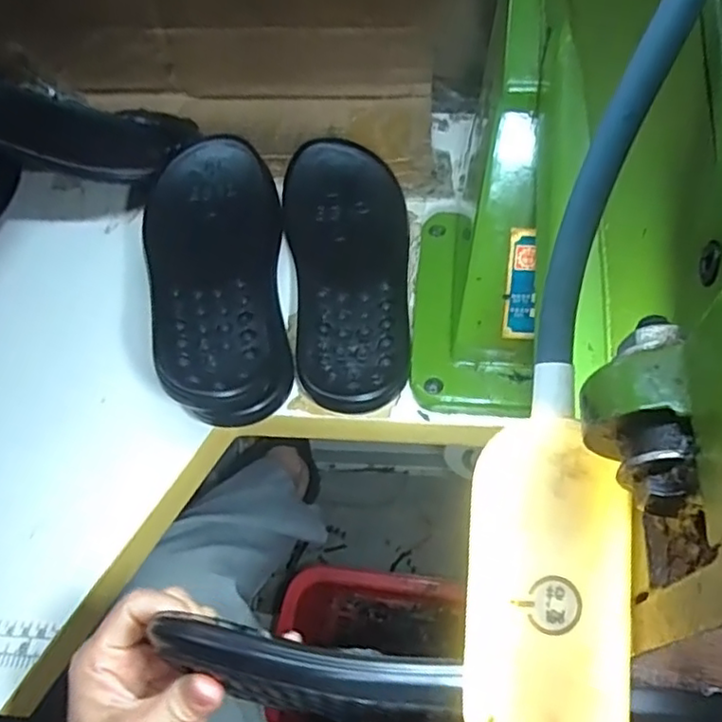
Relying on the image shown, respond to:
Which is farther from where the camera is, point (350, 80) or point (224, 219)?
point (350, 80)

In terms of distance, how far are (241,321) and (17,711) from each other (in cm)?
28.5

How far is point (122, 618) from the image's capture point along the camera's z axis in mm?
320

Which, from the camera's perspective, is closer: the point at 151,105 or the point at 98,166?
the point at 98,166

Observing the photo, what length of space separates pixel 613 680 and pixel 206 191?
1.696ft

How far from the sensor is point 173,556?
21.53 inches

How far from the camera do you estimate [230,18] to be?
1.999ft

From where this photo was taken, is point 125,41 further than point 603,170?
Yes

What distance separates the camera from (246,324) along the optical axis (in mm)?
471

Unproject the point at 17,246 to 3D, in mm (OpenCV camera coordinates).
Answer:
(-298, -99, 573)

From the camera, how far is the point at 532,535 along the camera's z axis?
12.9 centimetres

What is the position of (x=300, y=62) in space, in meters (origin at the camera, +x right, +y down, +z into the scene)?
(-0.058, -0.291, 0.637)

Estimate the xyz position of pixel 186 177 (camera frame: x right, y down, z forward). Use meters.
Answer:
(-0.149, -0.156, 0.559)

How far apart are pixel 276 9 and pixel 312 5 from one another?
3.4cm

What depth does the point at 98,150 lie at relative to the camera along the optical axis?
1.899 ft

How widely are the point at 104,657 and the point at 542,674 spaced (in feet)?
0.874

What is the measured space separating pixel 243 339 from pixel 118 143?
0.837ft

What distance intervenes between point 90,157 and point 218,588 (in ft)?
1.283

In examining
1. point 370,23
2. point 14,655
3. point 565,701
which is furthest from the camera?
point 370,23

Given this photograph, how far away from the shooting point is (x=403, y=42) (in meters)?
0.615

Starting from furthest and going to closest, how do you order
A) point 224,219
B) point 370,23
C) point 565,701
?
point 370,23
point 224,219
point 565,701

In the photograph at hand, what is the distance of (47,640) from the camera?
0.403 meters

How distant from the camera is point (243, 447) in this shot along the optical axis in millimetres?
1035
